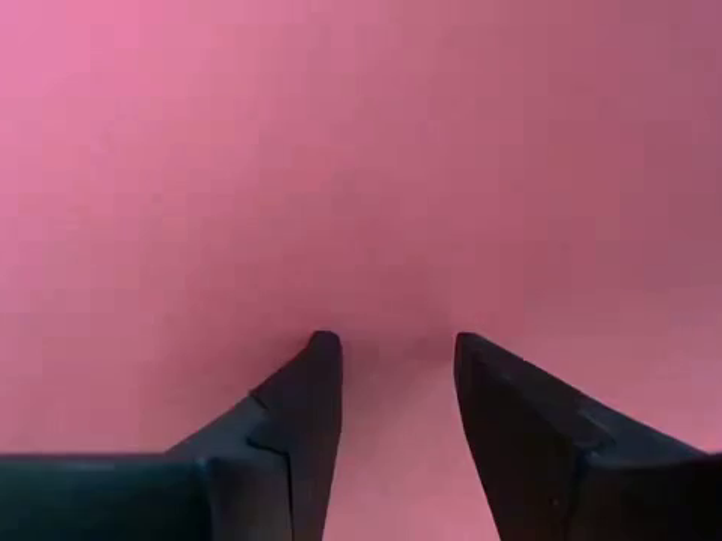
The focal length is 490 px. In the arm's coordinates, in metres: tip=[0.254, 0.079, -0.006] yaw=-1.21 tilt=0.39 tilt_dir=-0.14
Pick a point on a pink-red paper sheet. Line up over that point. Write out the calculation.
Pink-red paper sheet: pixel (355, 166)
Where the gripper would land: (403, 360)
Offset right in the image ~ -0.012 m
Offset up in the image ~ 0.042 m
Image right, in the arm's axes = (cos(yaw), sin(yaw)) = (cos(-1.21), sin(-1.21)) = (0.353, -0.936)
Image up, in the arm's axes = (-sin(yaw), cos(yaw)) = (0.936, 0.353)
Move = offset right * image right + offset up * image up = -0.012 * (0.353, -0.936) + 0.042 * (0.936, 0.353) = (0.035, 0.026) m
New position = tip + move = (0.254, 0.079) + (0.035, 0.026) = (0.289, 0.105) m
Length of the move = sqrt(0.035**2 + 0.026**2) = 0.044 m
Lined up before moving (within 0.02 m)? 0.044 >= 0.02, so no
